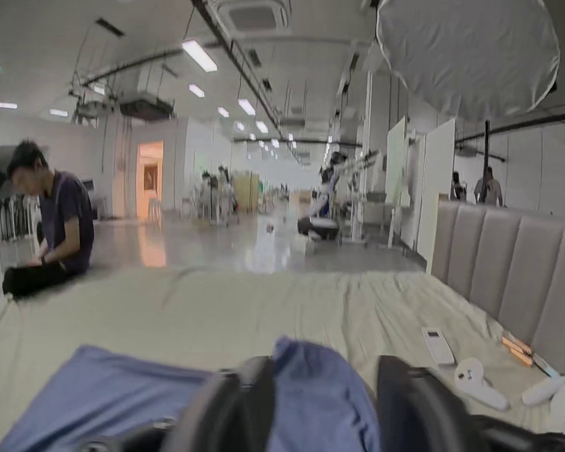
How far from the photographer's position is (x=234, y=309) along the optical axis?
0.692m

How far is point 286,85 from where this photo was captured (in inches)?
277.15

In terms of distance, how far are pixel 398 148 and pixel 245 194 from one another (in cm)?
461.0

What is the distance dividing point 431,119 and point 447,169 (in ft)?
14.987

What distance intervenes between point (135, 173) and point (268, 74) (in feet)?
16.233

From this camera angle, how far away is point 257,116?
7.612m

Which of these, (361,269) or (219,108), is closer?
(361,269)

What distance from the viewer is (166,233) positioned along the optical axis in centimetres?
480.2

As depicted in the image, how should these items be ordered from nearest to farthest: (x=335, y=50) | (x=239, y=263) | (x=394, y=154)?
(x=239, y=263) → (x=394, y=154) → (x=335, y=50)

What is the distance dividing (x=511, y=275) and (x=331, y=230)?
3.574 m

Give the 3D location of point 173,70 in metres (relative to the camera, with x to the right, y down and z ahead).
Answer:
(-3.339, -4.540, 5.916)

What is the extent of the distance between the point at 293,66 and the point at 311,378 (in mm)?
7681

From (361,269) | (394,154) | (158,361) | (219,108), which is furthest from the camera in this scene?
(219,108)

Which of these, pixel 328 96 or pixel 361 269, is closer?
pixel 361 269

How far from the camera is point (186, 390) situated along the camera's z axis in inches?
14.05

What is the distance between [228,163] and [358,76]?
4711 mm

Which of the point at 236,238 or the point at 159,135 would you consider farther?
the point at 159,135

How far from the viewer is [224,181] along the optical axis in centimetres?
658.0

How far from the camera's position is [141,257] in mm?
3198

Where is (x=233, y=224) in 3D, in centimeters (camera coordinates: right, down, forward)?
(-113.7, -4.4, 565.3)

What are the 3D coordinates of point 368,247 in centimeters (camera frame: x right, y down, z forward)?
(137.4, 32.5, 372.7)

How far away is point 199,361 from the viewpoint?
45.0 centimetres

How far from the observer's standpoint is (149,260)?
3.036m
